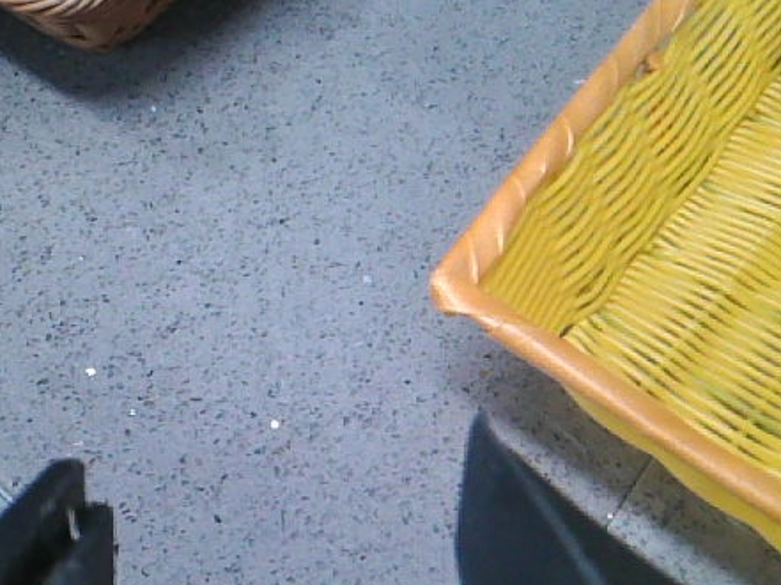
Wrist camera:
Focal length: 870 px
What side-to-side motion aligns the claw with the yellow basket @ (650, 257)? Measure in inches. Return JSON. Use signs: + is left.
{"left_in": -5.6}

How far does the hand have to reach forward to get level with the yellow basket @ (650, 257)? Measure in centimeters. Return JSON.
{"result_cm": 21.6}

